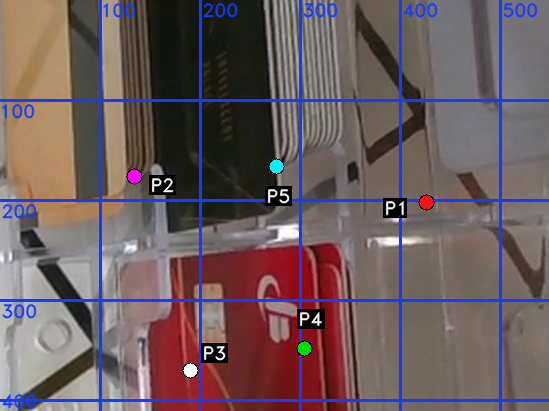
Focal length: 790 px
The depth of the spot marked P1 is 8.0 inches.
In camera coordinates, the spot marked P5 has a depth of 4.5 inches.
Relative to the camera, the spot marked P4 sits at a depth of 4.6 inches.
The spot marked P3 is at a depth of 5.3 inches.
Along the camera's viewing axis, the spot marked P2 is 4.9 inches out.
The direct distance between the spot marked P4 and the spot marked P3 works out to 1.0 inches.
